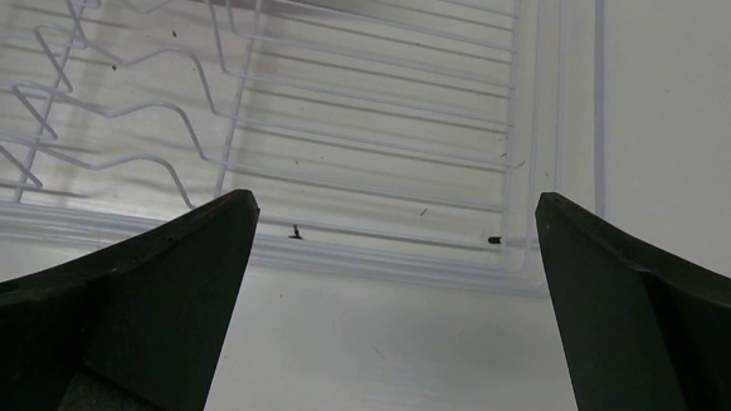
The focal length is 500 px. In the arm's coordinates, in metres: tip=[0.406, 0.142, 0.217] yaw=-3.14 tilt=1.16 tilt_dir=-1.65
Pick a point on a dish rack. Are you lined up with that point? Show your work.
Dish rack: pixel (379, 96)
Where the gripper would land if lowered straight down: (354, 247)
Error right in the image ≈ 0.014 m
Error up in the image ≈ 0.111 m
Image right, in the arm's axes = (cos(yaw), sin(yaw)) = (cos(-3.14), sin(-3.14)) = (-1.000, -0.002)
Image up, in the arm's axes = (-sin(yaw), cos(yaw)) = (0.002, -1.000)
Move = error right × image right + error up × image up = 0.014 × (-1.000, -0.002) + 0.111 × (0.002, -1.000) = (-0.014, -0.111) m
New position = tip + move = (0.406, 0.142) + (-0.014, -0.111) = (0.392, 0.031) m
Length of the move = √((-0.014)² + (-0.111)²) = 0.112 m
Lined up (within 0.02 m)? 0.112 ≥ 0.02, so no
